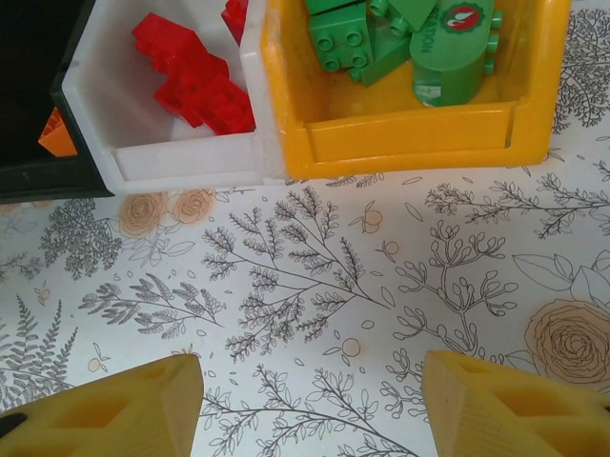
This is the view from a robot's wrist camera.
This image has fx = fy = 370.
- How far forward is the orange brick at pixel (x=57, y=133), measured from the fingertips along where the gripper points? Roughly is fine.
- 0.20 m
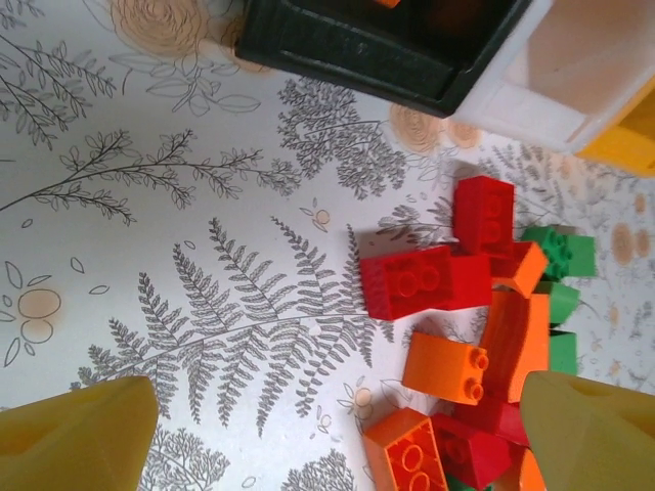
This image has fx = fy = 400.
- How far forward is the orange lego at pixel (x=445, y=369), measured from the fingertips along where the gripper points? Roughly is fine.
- 0.10 m
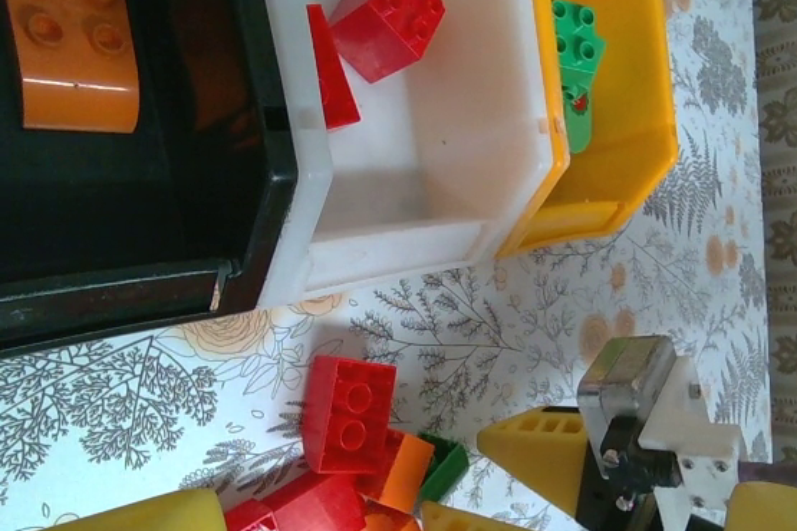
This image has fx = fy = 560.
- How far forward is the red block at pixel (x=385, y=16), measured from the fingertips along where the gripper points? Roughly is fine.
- 0.19 m
